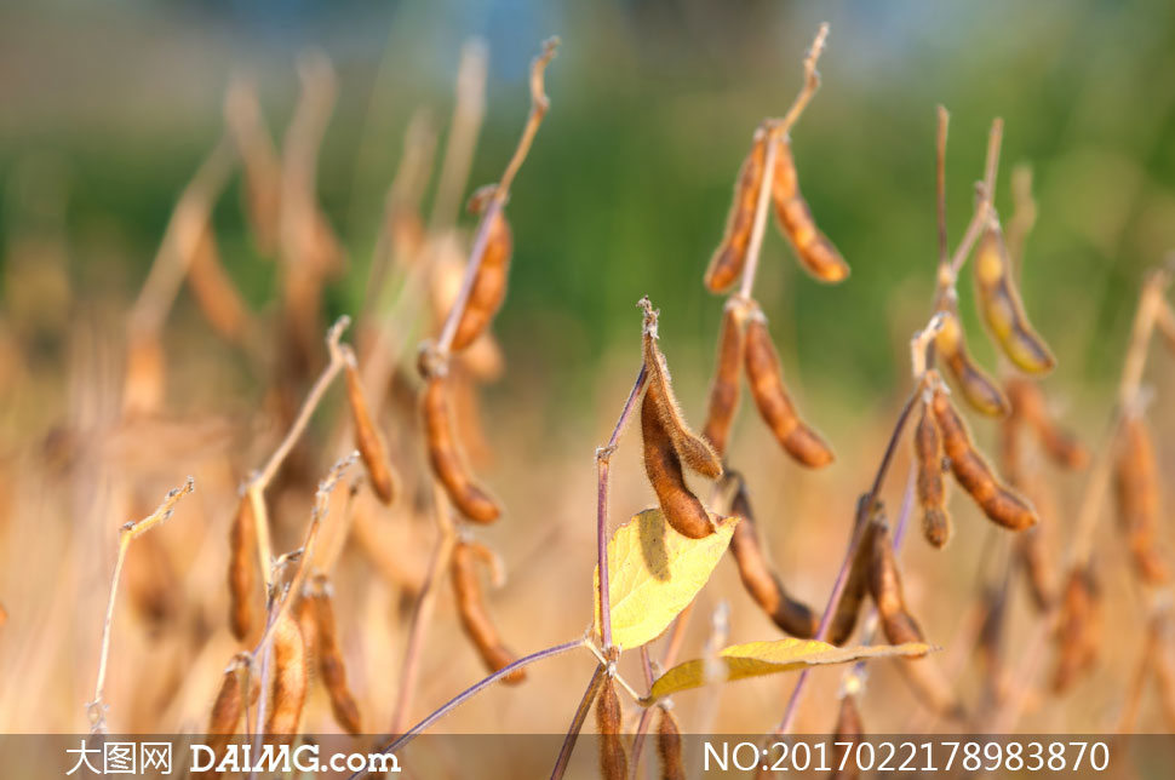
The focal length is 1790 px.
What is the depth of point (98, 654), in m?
0.57
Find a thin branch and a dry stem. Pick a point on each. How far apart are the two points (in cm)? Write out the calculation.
Thin branch: at (859, 526), depth ≈ 47.1 cm
Dry stem: at (499, 193), depth ≈ 51.0 cm
Difference in the image plane ≈ 13.3 cm
Depth difference = 51.0 − 47.1 = 3.9 cm
Total distance = √(difference in the image plane² + depth difference²) = √(13.3² + 3.9²) = 13.9 cm
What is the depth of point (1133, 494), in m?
0.57
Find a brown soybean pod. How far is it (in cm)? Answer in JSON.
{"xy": [1140, 499], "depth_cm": 56.9}
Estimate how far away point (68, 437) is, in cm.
59.8
